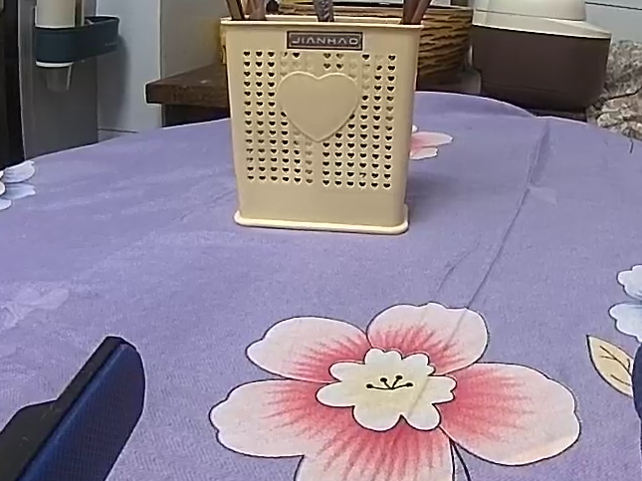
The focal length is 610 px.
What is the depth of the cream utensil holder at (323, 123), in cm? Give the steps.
Real size ≈ 13.0 cm
Edge pixels: (231, 118), (411, 128)
Size in the image = √((411 − 231)² + (128 − 118)²) = 180 px
Distance from the camera = focal length × real size / size in the image = 610 × 13.0 / 180 = 44.1 cm
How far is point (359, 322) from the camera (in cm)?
33.7
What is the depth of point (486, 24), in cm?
95.6
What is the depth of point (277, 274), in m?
0.389
